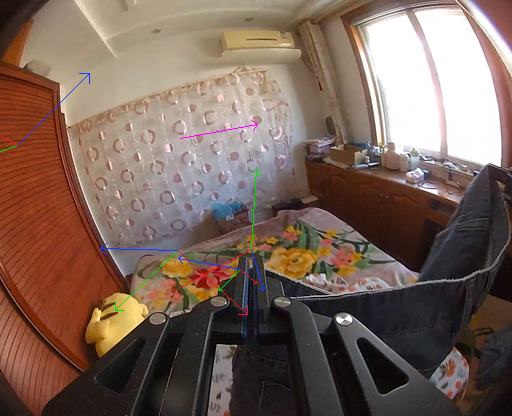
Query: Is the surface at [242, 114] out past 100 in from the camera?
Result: no
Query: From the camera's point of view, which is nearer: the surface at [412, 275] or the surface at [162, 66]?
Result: Should be the surface at [412, 275].
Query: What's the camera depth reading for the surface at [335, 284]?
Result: 30.0 in, roughly.
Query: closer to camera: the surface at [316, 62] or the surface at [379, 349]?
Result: That would be the surface at [379, 349].
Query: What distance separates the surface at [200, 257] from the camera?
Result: The surface at [200, 257] sits about 46.4 in away.
